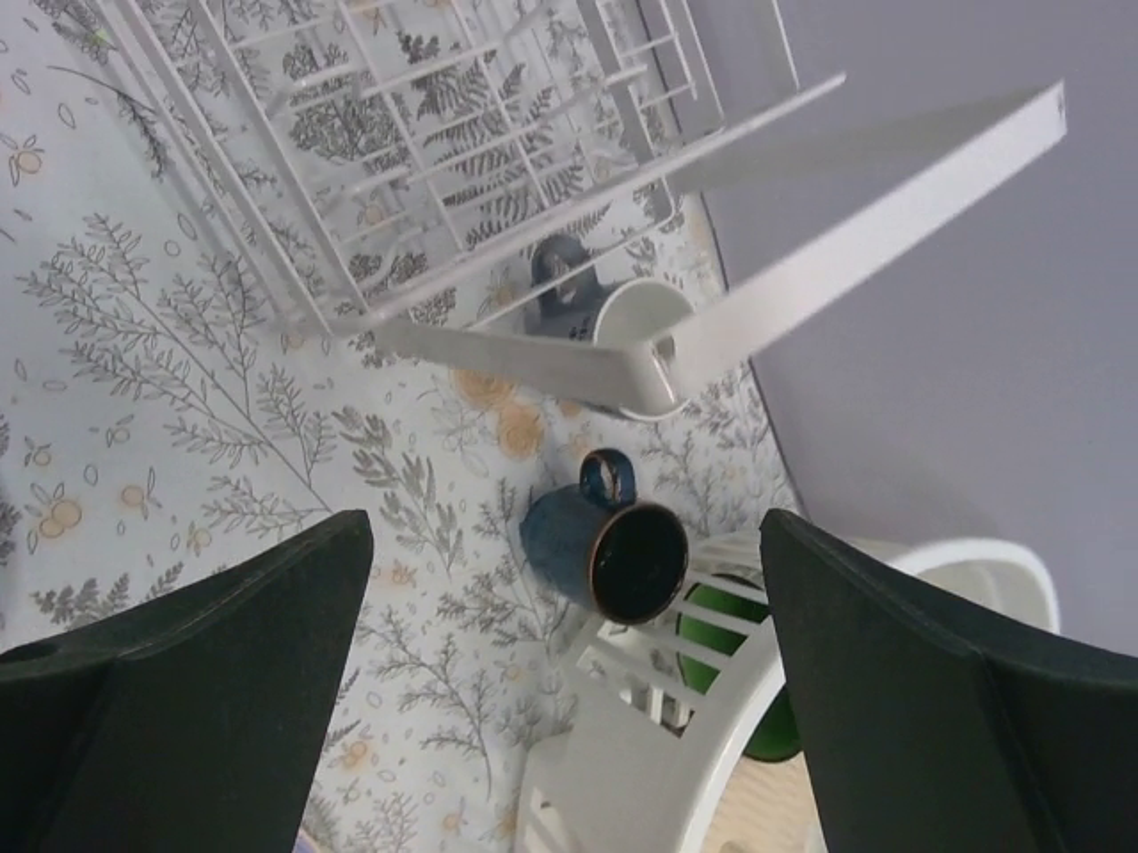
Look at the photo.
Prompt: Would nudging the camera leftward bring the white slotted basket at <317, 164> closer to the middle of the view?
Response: yes

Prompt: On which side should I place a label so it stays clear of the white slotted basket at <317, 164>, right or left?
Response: right

